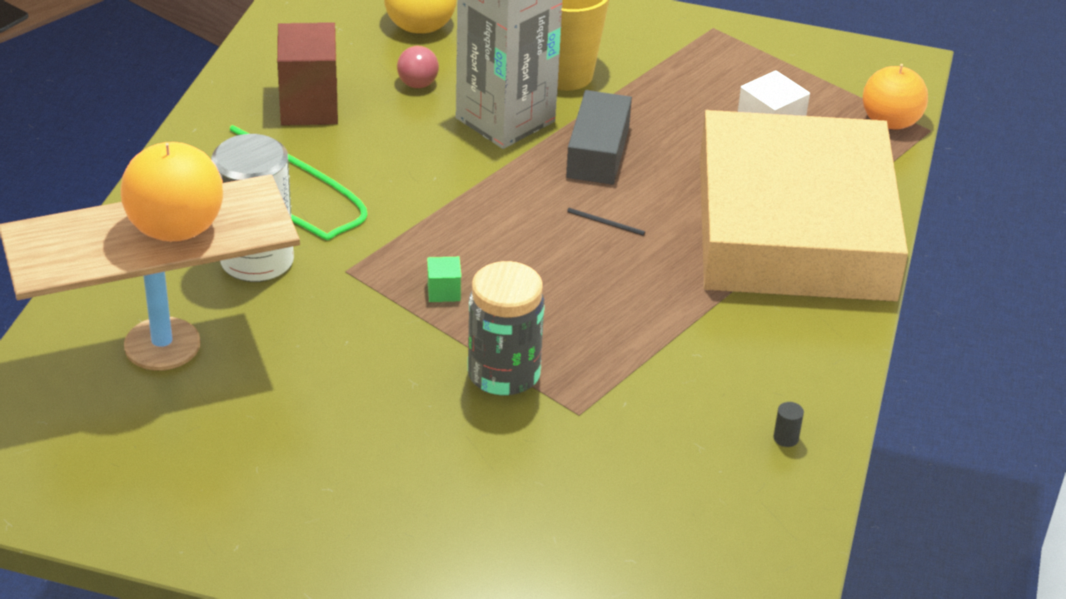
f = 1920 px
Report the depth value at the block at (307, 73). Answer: 1.87 m.
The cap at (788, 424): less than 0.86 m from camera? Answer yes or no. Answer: No.
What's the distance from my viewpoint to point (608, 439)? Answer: 1.59 m.
